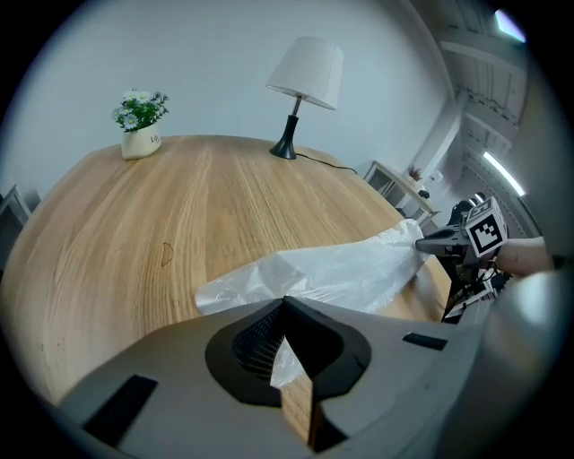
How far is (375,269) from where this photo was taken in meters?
0.194

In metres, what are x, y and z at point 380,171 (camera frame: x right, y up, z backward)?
(1.371, 0.795, -1.673)

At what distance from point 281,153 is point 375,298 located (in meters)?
0.454

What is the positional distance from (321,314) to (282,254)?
3.96 inches

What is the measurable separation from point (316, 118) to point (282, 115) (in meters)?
0.301

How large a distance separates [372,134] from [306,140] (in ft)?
2.699

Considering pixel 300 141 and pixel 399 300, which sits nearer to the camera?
pixel 399 300

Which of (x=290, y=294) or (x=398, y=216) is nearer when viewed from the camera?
(x=290, y=294)

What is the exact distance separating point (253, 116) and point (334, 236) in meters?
1.014

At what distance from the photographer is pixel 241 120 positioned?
77.7cm

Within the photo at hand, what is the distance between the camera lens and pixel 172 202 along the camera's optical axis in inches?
6.95

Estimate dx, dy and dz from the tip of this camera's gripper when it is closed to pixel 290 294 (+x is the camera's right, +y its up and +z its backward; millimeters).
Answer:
(-4, -22, -30)

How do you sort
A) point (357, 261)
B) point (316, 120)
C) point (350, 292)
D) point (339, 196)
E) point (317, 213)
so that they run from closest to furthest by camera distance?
1. point (350, 292)
2. point (357, 261)
3. point (317, 213)
4. point (339, 196)
5. point (316, 120)

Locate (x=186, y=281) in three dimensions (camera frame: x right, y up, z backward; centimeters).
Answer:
(-10.2, -5.6, -11.4)

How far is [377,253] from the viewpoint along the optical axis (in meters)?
0.222

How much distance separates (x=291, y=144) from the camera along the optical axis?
1.371 ft

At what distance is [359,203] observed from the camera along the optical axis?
1.157 feet

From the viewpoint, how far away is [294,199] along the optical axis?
269mm

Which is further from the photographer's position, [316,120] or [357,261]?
[316,120]

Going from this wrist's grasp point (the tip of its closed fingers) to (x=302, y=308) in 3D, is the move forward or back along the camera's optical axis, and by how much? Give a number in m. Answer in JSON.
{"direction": "back", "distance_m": 0.027}

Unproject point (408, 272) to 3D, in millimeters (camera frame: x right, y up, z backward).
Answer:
(246, -93, -212)

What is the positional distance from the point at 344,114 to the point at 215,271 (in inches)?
57.66

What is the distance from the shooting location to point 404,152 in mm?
1480

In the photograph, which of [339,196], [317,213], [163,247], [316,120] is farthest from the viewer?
[316,120]

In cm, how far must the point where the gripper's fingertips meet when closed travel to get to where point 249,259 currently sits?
6.9

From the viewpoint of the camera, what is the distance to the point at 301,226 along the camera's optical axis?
0.219 meters

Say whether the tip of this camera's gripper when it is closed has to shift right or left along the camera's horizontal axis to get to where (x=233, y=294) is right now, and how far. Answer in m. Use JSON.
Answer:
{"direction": "left", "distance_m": 0.059}
